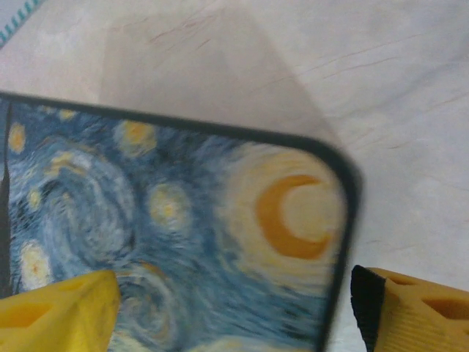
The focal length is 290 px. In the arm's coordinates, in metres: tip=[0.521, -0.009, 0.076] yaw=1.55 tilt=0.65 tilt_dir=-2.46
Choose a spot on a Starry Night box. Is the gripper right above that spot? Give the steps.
Starry Night box: pixel (220, 225)
Going straight down, the gripper lands at: (235, 285)
Error right in the image ≈ 0.005 m, ignoring height (the point only appears left of the landing spot because of the viewpoint)
Error up in the image ≈ 0.022 m
Image right, in the arm's axes = (cos(yaw), sin(yaw)) = (cos(1.55), sin(1.55)) = (0.021, 1.000)
Image up, in the arm's axes = (-sin(yaw), cos(yaw)) = (-1.000, 0.021)
Move = error right · image right + error up · image up = 0.005 · (0.021, 1.000) + 0.022 · (-1.000, 0.021) = (-0.022, 0.005) m
Target = tip + move = (0.521, -0.009) + (-0.022, 0.005) = (0.499, -0.004) m
Length of the move = √((-0.022)² + 0.005²) = 0.023 m
Lined up (within 0.02 m)? 0.023 ≥ 0.02, so no
